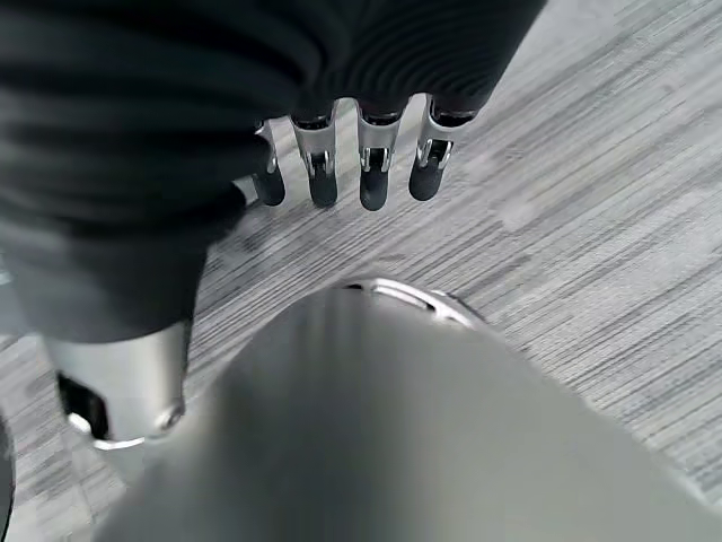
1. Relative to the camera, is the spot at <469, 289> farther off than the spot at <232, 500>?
yes
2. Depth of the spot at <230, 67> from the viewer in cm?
5.2 centimeters
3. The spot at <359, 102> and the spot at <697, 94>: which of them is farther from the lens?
the spot at <697, 94>
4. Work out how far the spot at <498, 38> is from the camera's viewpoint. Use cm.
7.1 centimeters
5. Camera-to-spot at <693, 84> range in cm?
48.4 centimeters
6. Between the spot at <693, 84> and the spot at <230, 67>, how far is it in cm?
70.6 centimeters
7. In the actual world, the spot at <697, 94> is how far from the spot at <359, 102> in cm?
66.2 centimeters
